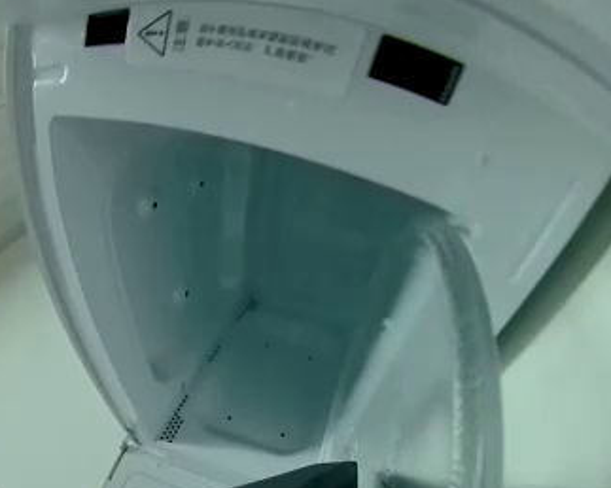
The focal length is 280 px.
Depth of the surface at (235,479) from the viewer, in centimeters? 21.7 cm
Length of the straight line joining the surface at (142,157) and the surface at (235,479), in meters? 0.274 m
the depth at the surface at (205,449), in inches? 9.5 in
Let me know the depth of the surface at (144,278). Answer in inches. 8.8 in
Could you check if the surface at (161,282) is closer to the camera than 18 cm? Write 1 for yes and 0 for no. 0
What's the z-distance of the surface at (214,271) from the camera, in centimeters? 35.2 cm
